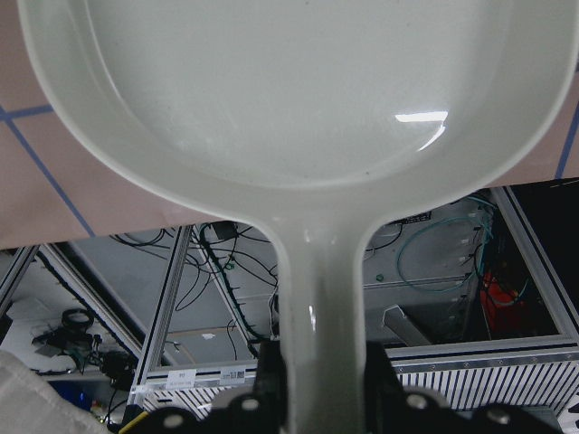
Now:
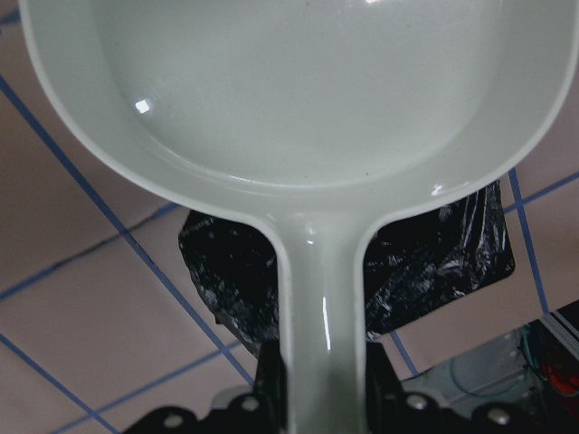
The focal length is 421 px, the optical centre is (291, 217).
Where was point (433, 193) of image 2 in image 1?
moved
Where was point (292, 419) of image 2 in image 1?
moved
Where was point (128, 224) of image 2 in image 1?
out of view
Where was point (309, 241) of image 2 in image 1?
moved
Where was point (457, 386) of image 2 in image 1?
[398, 272]
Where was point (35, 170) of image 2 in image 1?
out of view
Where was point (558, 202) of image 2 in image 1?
out of view
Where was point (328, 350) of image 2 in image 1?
moved
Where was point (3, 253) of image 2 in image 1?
out of view
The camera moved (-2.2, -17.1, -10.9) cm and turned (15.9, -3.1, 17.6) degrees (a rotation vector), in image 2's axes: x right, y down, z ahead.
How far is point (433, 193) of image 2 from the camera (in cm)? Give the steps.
In image 1: it moved, so can't triangulate
Depth by eye ≈ 17.2 cm
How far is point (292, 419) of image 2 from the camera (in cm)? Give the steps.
In image 1: it moved, so can't triangulate
Depth by eye ≈ 13.7 cm
